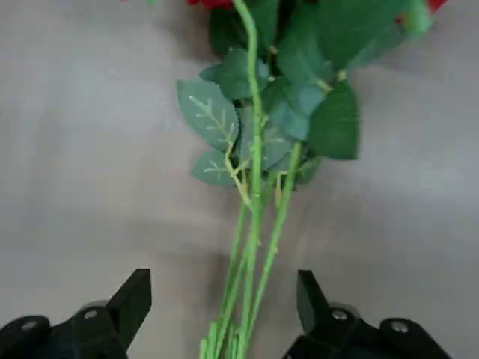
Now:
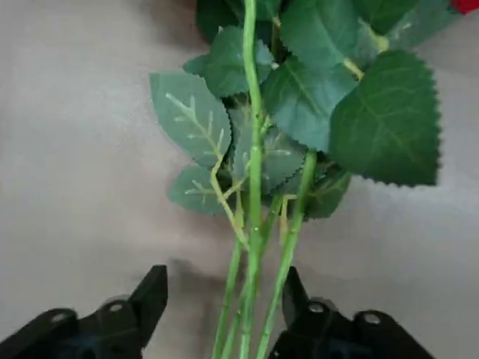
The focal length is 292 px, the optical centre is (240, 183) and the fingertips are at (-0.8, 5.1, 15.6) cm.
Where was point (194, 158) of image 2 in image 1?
[212, 144]
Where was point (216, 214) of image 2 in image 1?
[227, 187]
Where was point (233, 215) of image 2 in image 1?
[241, 185]
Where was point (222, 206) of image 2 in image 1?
[233, 179]
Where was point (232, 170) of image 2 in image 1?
[239, 154]
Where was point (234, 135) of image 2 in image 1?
[241, 128]
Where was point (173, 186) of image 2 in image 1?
[194, 166]
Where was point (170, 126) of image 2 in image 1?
[192, 120]
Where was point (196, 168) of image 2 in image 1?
[213, 152]
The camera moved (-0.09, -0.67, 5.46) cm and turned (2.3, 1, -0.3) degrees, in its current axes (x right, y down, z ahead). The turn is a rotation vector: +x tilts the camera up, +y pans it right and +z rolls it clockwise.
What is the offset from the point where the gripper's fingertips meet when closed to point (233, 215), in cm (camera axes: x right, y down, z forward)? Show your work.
Match in image 1: (241, 185)
Lens distortion: small
Corrected for the turn = (241, 185) rotated by (-2.3, -1, 0.3) degrees = (236, 197)
Parallax in y = 197 - 215 = -18 px
Pixels from centre = 197 - 183 = 14 px
Depth = (focal length * move down - pixels from centre * move ahead) / parallax = (292 * (-0.67) - 14 * 5.46) / (-18) = (-195.64 - 76.44) / (-18) = -272.08 / (-18) = 15.1 cm
Right of the camera = (x - centre x) * depth / focal length = (233 - 240) * 15.1 / 292 = -0.4 cm
Down from the camera = (y - centre y) * depth / focal length = (215 - 183) * 15.1 / 292 = 1.7 cm
Offset = (right, down, depth) - fingertips = (-0.4, 1.7, 15.1) - (-0.8, 5.1, 15.6) = (0.4, -3.4, -0.5) cm
Is that point where the fingertips would close? no
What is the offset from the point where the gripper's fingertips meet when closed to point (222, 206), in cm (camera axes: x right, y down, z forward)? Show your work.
Match in image 1: (233, 179)
Lens distortion: small
Corrected for the turn = (233, 179) rotated by (-2.3, -1, 0.3) degrees = (228, 191)
Parallax in y = 191 - 206 = -15 px
Pixels from centre = 191 - 183 = 8 px
Depth = (focal length * move down - pixels from centre * move ahead) / parallax = (292 * (-0.67) - 8 * 5.46) / (-15) = (-195.64 - 43.68) / (-15) = -239.32 / (-15) = 16.0 cm
Right of the camera = (x - centre x) * depth / focal length = (222 - 240) * 16.0 / 292 = -1.0 cm
Down from the camera = (y - centre y) * depth / focal length = (206 - 183) * 16.0 / 292 = 1.3 cm
Offset = (right, down, depth) - fingertips = (-1.0, 1.3, 16.0) - (-0.8, 5.1, 15.6) = (-0.2, -3.8, 0.4) cm
Is that point where the fingertips would close? no
